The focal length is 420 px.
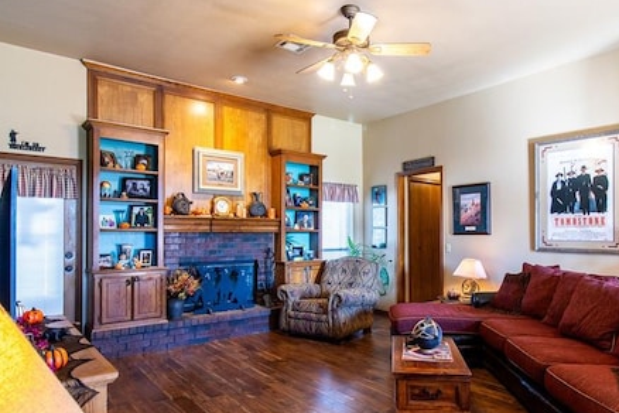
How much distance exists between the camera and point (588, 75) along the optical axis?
4170 mm

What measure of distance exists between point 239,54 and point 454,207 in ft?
10.8

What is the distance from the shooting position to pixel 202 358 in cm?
441

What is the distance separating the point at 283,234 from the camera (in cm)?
601

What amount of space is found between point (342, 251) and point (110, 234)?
3481mm

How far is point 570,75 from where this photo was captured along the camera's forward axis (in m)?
4.33

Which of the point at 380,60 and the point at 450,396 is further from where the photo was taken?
the point at 380,60

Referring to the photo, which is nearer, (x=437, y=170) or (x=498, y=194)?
(x=498, y=194)

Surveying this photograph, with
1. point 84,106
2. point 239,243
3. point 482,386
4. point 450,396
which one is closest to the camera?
point 450,396

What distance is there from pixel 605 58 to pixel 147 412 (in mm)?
5220

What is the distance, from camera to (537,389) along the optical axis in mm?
2615

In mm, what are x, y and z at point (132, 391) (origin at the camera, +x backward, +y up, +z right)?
(-3520, -1548, -1461)

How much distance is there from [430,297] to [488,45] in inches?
158

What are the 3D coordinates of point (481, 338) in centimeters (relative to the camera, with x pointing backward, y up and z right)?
(-375, -127, 165)

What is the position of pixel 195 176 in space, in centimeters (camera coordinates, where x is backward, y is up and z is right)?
(-558, 37, -143)

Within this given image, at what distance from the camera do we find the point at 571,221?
421 cm

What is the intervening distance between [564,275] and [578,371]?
62.3 inches

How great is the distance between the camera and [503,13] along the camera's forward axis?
346 centimetres

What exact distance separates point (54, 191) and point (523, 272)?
509 centimetres

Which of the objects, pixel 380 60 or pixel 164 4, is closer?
pixel 164 4

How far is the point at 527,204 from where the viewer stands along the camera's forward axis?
4673mm

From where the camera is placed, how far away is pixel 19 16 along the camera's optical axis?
3.98m

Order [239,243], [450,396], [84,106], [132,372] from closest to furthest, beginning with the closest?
[450,396] → [132,372] → [84,106] → [239,243]
